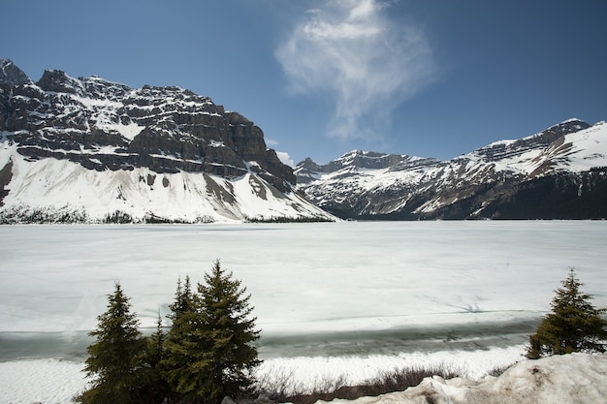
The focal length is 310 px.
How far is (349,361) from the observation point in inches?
569

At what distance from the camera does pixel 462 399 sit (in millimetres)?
5492

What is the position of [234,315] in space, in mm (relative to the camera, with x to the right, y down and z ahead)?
(-4592, 7513, 20391)

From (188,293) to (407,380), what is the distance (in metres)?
9.39

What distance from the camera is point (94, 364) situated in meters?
9.77

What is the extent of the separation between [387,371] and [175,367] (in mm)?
8673

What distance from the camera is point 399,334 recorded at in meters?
17.8

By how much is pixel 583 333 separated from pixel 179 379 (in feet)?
50.3

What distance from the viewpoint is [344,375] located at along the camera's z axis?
13062mm

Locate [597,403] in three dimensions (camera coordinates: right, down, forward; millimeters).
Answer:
(4570, 3132, 4781)

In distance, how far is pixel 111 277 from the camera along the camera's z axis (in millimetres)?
29516

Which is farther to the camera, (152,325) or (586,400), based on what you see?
(152,325)

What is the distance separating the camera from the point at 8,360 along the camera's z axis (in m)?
14.2

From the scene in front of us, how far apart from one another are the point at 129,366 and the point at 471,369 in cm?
1367

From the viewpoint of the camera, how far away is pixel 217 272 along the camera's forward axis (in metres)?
11.1

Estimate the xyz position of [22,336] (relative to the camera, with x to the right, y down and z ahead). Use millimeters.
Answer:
(-15599, 7490, 17109)

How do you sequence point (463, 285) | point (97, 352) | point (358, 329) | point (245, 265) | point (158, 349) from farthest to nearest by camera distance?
point (245, 265) > point (463, 285) > point (358, 329) > point (158, 349) > point (97, 352)

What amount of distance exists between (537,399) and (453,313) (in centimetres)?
1736

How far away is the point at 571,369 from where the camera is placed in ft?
17.9

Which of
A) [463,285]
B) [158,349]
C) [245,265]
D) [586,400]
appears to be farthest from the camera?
[245,265]

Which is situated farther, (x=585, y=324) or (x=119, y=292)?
(x=585, y=324)

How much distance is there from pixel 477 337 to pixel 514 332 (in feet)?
8.18
